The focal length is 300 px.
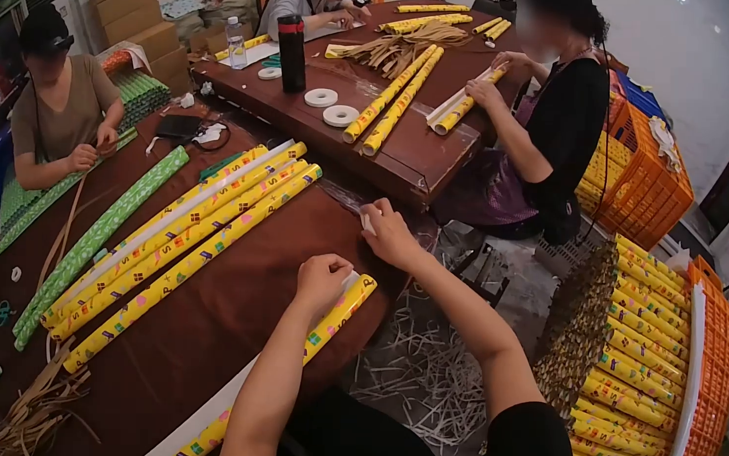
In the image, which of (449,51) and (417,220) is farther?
(449,51)

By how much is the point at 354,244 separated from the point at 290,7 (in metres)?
1.003

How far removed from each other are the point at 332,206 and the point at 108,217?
53.3cm

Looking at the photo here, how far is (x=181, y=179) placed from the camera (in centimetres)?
63.1

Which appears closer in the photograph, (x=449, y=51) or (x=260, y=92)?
(x=260, y=92)

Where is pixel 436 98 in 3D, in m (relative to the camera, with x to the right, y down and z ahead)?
(0.206, -0.356, 0.775)

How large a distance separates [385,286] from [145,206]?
56.8 centimetres

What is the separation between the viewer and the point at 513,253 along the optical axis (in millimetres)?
888

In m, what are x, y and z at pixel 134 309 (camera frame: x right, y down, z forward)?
(-0.402, 0.156, 0.407)

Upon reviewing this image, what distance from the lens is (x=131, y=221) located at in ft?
1.749

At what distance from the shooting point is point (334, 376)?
0.459m

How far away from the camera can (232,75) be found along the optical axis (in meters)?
0.799

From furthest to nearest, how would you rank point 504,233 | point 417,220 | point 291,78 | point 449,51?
point 449,51 → point 504,233 → point 291,78 → point 417,220

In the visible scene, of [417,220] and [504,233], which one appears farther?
[504,233]

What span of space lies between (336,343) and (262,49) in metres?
0.997

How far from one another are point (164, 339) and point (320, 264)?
0.298 meters

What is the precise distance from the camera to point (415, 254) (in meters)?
0.464

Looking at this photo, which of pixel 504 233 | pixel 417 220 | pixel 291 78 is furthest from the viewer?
pixel 504 233

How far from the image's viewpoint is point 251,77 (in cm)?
79.1

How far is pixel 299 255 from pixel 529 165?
1.658 feet

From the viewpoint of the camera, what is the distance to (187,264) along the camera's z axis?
48.0 cm

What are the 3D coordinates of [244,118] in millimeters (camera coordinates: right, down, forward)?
(-337, -308, 768)

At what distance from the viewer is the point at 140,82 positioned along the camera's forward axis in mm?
1155
